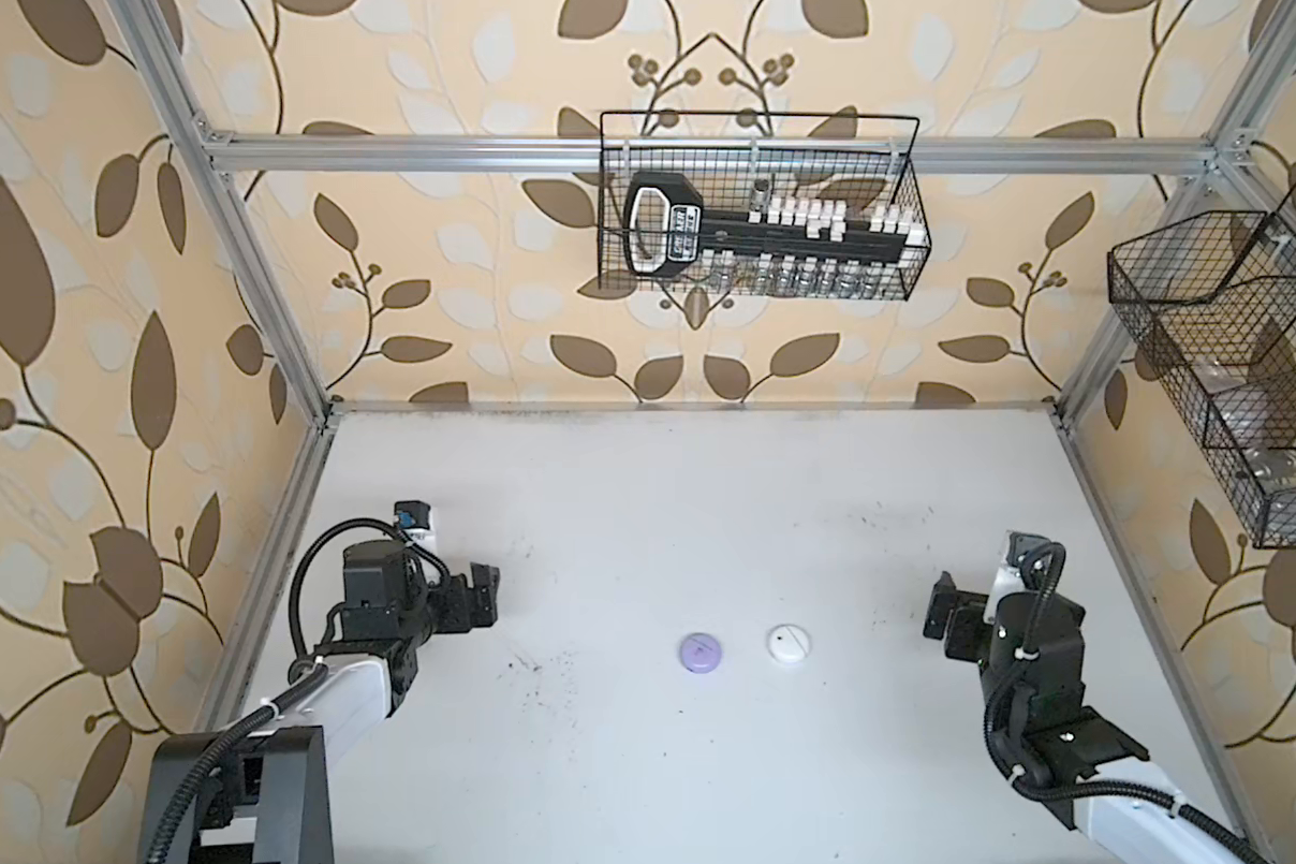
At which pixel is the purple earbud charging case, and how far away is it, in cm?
(700, 653), 94.3 cm
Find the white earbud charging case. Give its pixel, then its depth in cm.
(790, 643), 95.5 cm
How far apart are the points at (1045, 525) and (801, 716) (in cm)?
45.4
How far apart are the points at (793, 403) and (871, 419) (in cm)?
12.3
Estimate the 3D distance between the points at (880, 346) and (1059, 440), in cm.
30.8
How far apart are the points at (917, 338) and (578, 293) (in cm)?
50.1
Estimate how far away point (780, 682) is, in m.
0.94
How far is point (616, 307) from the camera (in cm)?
111.8
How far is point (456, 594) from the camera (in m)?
0.83
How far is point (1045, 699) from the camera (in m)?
0.64
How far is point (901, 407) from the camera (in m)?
1.26
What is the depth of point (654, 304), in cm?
111.9
